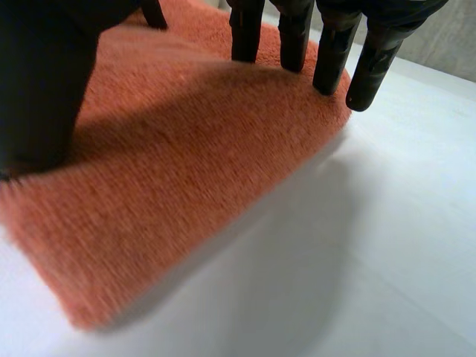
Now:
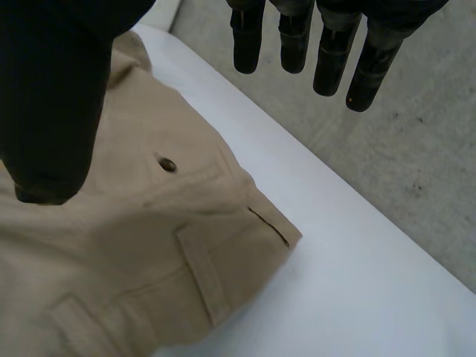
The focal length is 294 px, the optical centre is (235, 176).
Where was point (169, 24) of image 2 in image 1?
out of view
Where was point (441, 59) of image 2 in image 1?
out of view
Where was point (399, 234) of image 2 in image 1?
out of view
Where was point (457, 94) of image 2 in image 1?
out of view
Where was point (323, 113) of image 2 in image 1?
[436, 15]
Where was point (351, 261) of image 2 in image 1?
out of view
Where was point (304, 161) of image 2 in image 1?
[431, 75]
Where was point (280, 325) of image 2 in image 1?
out of view
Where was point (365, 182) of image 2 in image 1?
out of view
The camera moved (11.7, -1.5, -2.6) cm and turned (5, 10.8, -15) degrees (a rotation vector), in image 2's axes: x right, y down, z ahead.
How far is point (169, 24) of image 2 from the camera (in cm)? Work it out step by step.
Match in image 1: out of view, so can't triangulate
Depth ≈ 85.5 cm
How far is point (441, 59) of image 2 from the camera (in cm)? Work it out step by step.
Match in image 1: out of view, so can't triangulate
Depth ≈ 47.5 cm
